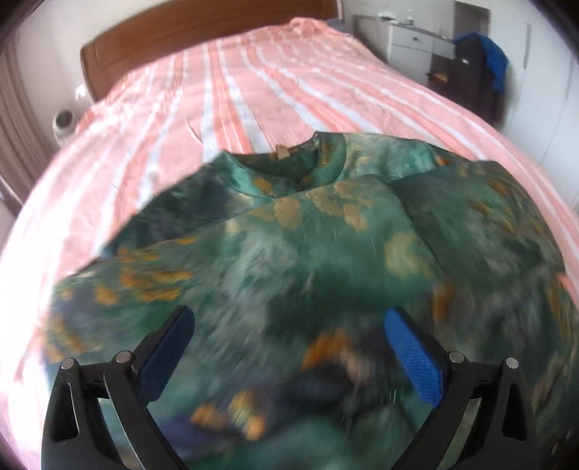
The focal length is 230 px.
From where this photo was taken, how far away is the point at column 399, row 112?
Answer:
About 43.7 cm
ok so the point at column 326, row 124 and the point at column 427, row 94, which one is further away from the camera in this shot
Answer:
The point at column 427, row 94
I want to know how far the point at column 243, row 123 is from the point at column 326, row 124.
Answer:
About 16.7 cm
